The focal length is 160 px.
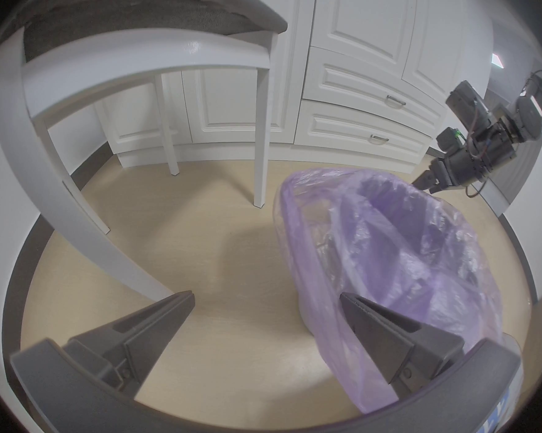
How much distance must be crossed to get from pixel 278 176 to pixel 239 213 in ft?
0.765

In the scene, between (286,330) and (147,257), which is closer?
(286,330)

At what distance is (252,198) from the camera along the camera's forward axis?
493 millimetres

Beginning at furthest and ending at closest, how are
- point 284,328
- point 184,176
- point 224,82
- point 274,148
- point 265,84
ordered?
point 274,148, point 184,176, point 224,82, point 284,328, point 265,84

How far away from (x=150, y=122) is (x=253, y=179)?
0.459m

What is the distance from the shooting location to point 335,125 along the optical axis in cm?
55.6

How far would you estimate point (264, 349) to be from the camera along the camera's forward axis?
235mm

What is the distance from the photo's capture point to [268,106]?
27.0 centimetres

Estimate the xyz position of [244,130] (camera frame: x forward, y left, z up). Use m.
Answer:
(0.544, 0.097, 0.319)

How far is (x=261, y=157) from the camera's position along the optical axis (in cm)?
35.0

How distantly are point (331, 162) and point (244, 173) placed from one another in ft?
1.339

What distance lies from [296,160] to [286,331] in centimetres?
63.1

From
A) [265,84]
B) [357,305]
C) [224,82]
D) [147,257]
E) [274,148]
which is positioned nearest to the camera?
[357,305]

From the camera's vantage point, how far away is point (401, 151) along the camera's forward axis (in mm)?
650

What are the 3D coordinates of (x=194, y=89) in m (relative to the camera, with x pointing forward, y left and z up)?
(0.403, 0.245, 0.418)

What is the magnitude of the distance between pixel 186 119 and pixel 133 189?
0.328 meters

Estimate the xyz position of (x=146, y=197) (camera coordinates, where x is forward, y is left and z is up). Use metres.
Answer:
(0.458, 0.428, 0.067)

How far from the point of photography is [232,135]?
1.813ft

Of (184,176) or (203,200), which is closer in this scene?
(203,200)

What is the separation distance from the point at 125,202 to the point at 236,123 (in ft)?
1.605

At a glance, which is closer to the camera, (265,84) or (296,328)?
(265,84)

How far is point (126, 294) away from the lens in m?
0.257

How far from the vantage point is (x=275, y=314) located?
0.926ft
